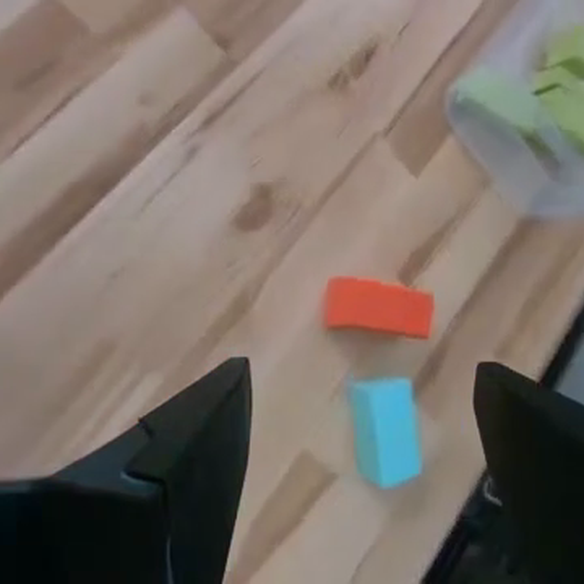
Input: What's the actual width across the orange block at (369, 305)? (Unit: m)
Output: 0.028 meters or so.
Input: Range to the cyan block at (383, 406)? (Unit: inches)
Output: Estimated at 12.5 inches.
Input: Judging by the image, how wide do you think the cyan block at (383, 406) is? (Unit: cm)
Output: Looks like 4.0 centimeters.
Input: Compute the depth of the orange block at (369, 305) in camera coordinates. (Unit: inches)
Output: It's roughly 12.4 inches from the lens.
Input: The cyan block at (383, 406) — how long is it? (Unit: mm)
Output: About 66 millimeters.
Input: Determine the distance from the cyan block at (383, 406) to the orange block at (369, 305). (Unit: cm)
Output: It comes to 6.2 centimeters.
